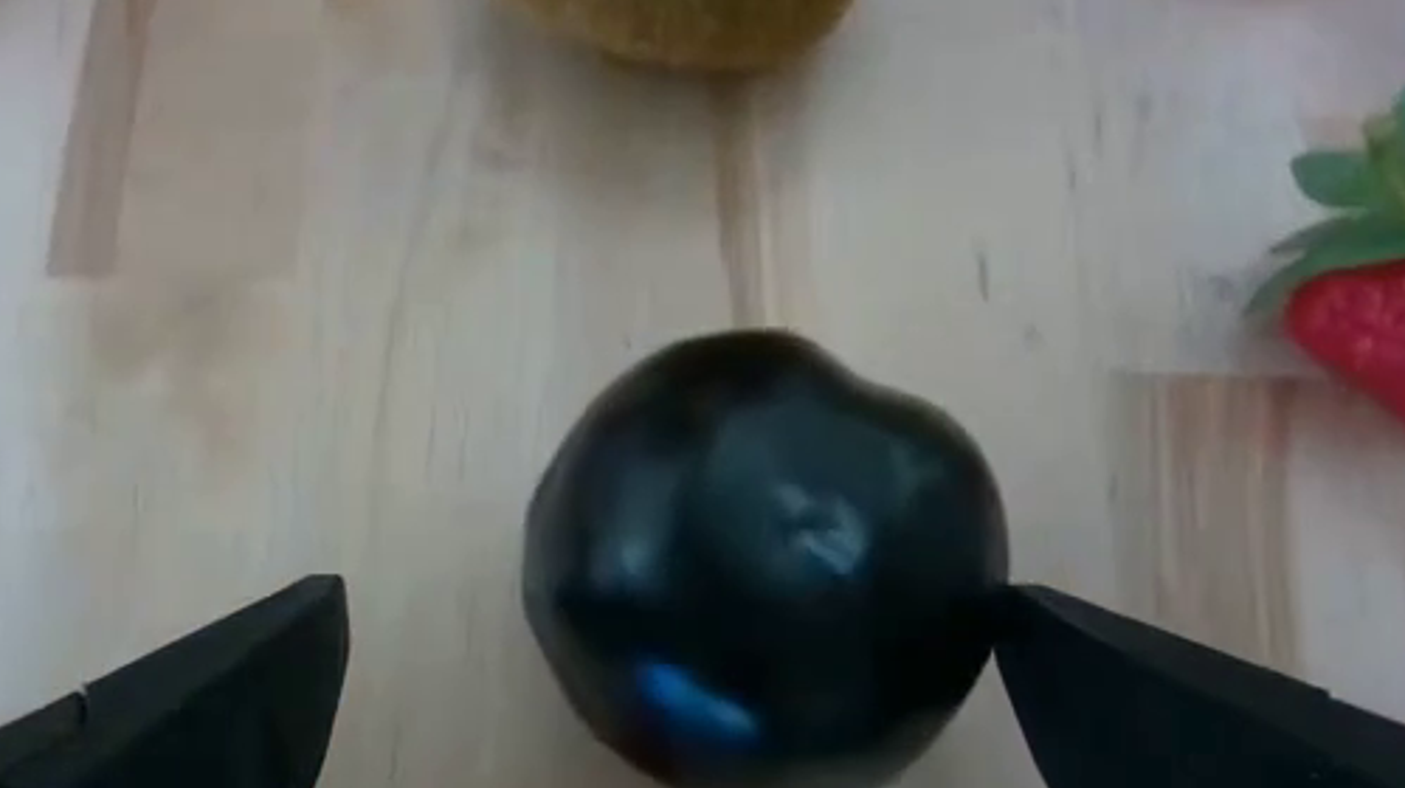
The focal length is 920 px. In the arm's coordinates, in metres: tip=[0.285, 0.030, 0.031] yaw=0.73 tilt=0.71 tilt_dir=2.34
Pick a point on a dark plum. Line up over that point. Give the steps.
Dark plum: at (767, 569)
Where the gripper would land: (677, 617)
Offset right in the image ≈ 0.006 m
Offset up in the image ≈ 0.000 m
Image right, in the arm's axes = (cos(yaw), sin(yaw)) = (cos(0.73), sin(0.73)) = (0.745, 0.667)
Image up, in the arm's axes = (-sin(yaw), cos(yaw)) = (-0.667, 0.745)
Move = offset right × image right + offset up × image up = 0.006 × (0.745, 0.667) + 0.000 × (-0.667, 0.745) = (0.004, 0.004) m
New position = tip + move = (0.285, 0.030) + (0.004, 0.004) = (0.289, 0.034) m
Distance to move = √(0.004² + 0.004²) = 0.006 m
Already lined up (within 0.02 m)? 0.006 < 0.02, so yes
